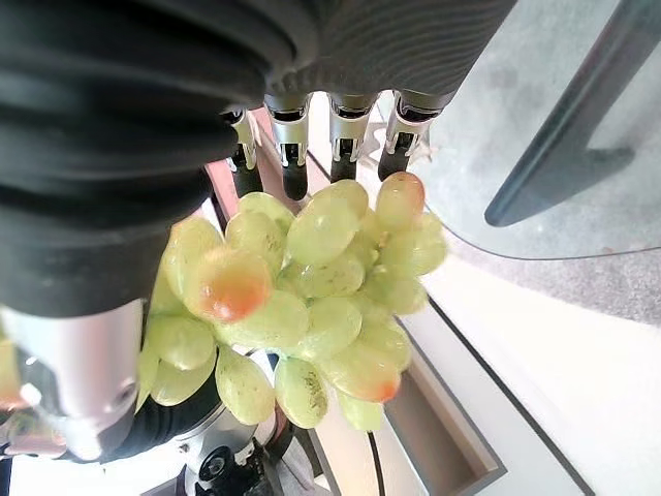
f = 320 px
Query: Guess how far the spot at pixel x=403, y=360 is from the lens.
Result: Roughly 112mm
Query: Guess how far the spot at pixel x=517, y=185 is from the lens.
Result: Roughly 541mm
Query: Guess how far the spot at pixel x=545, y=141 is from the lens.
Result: Roughly 468mm
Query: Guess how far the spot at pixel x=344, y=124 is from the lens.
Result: Roughly 143mm
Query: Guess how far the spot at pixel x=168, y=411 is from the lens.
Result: Roughly 164mm
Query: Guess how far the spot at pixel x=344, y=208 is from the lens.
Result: Roughly 103mm
